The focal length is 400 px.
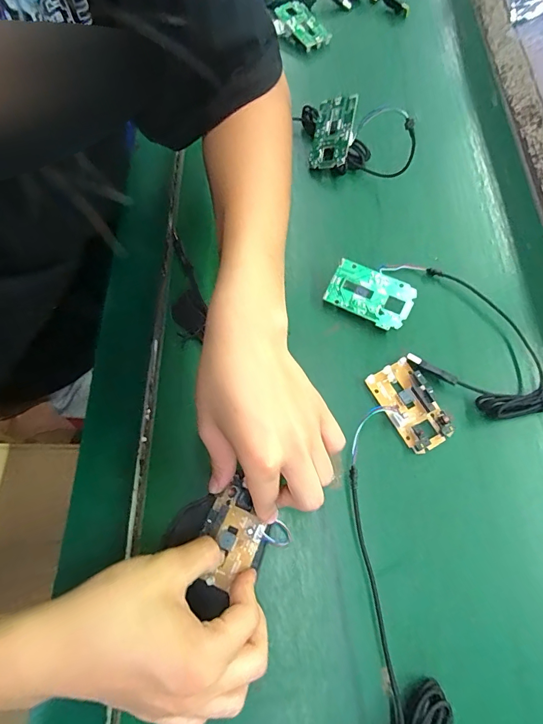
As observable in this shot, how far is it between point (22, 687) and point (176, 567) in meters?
0.09

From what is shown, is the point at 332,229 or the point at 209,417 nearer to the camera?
the point at 209,417

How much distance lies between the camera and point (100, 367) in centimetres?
36.0

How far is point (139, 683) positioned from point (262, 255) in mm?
265

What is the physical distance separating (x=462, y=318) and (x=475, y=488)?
0.16 metres

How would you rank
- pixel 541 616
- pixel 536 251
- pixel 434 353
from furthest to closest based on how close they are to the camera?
pixel 536 251, pixel 434 353, pixel 541 616

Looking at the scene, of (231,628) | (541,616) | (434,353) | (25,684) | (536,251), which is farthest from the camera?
(536,251)

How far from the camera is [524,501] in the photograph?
325 millimetres

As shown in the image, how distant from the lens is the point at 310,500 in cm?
27.0

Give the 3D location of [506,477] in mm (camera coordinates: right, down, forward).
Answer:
(196, 96, 332)

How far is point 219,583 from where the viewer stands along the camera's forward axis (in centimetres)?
29.3

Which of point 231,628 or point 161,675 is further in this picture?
point 231,628

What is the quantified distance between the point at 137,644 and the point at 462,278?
1.306 ft

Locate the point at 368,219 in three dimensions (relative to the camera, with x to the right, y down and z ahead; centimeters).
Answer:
(10.9, -15.9, 44.5)

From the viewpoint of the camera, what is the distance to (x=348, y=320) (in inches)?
15.21

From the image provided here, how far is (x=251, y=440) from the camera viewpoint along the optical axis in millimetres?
244

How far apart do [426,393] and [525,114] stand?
42.6 cm

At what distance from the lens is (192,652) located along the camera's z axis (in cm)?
21.2

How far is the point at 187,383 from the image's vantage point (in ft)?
1.18

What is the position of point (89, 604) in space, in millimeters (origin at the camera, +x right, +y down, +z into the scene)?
(-96, 128, 211)

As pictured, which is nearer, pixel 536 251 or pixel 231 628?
pixel 231 628

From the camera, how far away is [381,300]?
1.229 feet

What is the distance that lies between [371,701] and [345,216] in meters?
0.43
